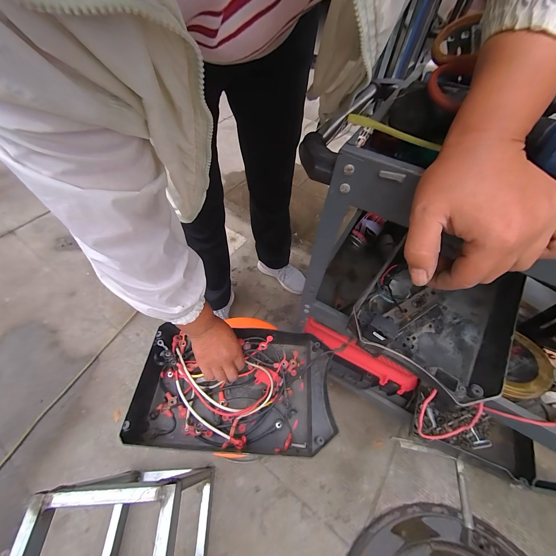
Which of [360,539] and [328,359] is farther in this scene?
[360,539]

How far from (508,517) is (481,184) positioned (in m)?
0.97

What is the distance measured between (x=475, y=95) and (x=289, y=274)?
0.82 metres

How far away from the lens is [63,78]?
0.415ft

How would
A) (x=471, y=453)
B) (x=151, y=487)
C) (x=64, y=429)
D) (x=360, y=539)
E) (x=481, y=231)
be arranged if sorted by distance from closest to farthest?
(x=481, y=231), (x=151, y=487), (x=471, y=453), (x=360, y=539), (x=64, y=429)

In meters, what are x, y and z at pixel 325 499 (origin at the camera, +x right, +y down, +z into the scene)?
(0.126, 0.594, 0.635)

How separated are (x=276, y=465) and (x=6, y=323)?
1.08 meters

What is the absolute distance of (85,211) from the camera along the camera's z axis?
19.2 centimetres

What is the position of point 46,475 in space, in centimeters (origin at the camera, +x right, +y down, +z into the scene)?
(-63.7, 54.4, 65.2)

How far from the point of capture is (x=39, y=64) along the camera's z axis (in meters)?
0.12

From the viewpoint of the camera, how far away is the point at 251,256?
1.08 m

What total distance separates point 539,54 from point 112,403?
108.3cm

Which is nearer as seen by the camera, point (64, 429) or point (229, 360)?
point (229, 360)

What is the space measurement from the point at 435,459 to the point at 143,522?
824mm

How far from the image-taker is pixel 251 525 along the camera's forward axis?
1.971ft

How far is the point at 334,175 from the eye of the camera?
0.26m

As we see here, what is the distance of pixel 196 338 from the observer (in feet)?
1.37

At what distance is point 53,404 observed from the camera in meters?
0.74

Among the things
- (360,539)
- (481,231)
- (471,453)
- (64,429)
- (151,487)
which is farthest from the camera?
(64,429)

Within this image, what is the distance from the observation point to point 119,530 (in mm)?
570

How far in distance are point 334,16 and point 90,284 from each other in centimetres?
119.2

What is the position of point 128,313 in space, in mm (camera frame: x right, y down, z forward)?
(-575, 135, 910)

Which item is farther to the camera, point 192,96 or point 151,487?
point 151,487
